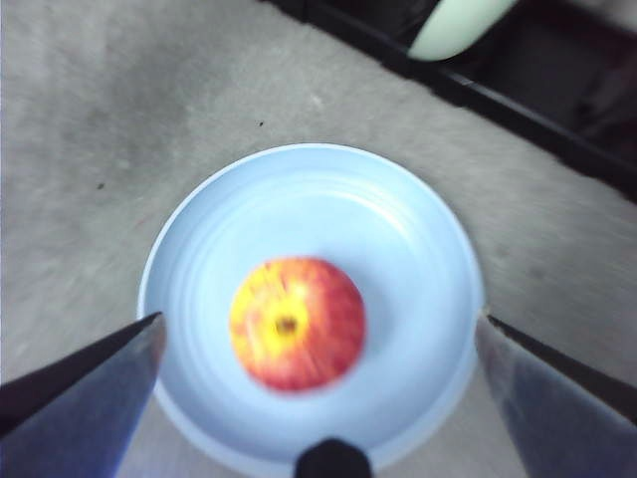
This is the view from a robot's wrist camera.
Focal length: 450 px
Could you work out the distance between pixel (195, 231) and pixel (35, 54)? Use centimetres.
Answer:
roughly 22.2cm
Where along the depth axis is pixel (539, 287), counting from the camera? Use centimetres.
Answer:
It's about 28.6cm away.
Length of the straight line joining pixel (412, 112) and the apple @ (297, 323)? Use centimetres.
Answer:
19.6cm
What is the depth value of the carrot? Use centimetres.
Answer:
I don't see a carrot.
